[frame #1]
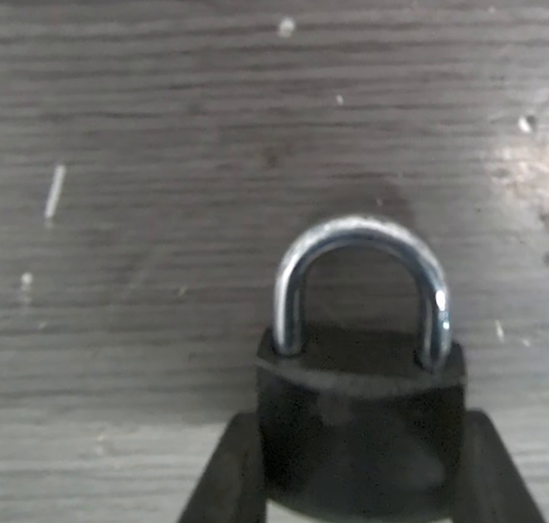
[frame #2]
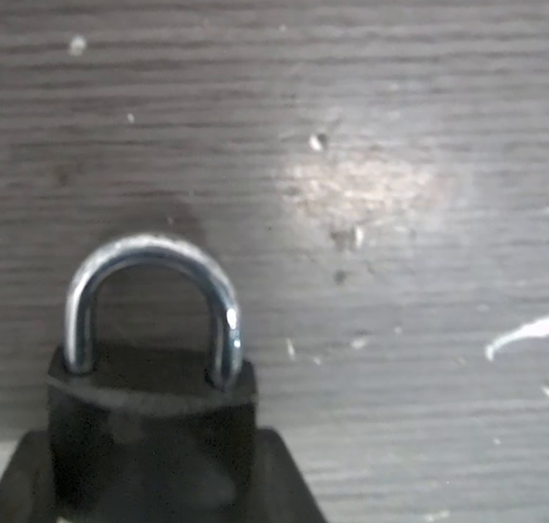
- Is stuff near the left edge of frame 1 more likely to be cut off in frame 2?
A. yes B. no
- A
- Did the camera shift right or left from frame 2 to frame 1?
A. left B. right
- A
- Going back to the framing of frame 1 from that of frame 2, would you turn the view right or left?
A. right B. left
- B
